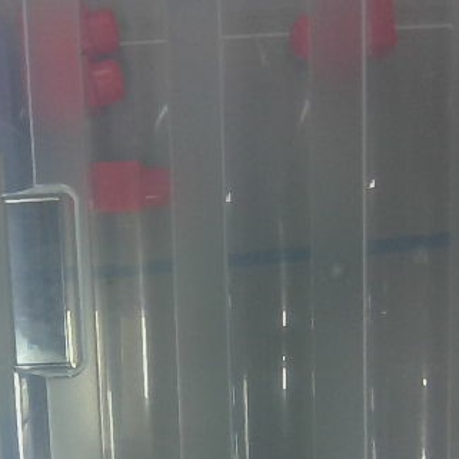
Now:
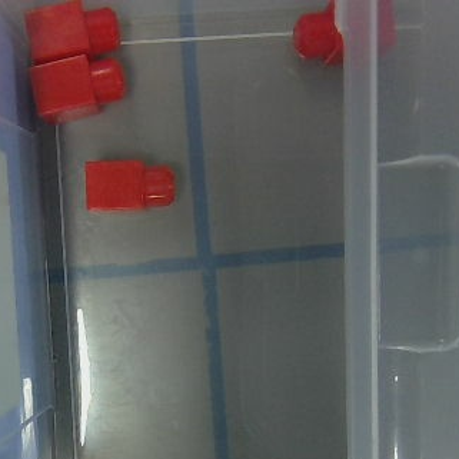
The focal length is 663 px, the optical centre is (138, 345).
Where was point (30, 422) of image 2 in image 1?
[27, 422]
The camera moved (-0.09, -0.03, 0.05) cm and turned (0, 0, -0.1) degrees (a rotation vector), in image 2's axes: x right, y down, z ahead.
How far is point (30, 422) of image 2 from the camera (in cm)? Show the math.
Match in image 1: (27, 422)
Lens distortion: small
With the camera's turn undone = (27, 422) rotated by (0, 0, 0.1) degrees = (27, 422)
Disparity in x = 27 − 30 = -3 px, too small to triangulate
Depth by eye ≈ 42.5 cm
